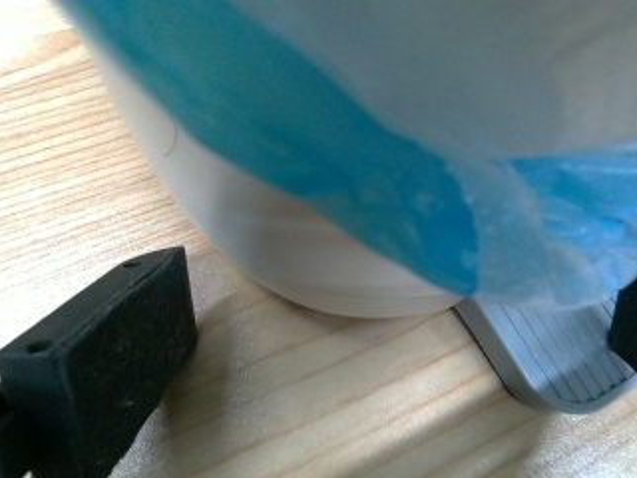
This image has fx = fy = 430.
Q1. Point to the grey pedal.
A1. column 552, row 349

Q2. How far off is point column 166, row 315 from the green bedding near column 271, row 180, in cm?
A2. I don't see any green bedding in this image.

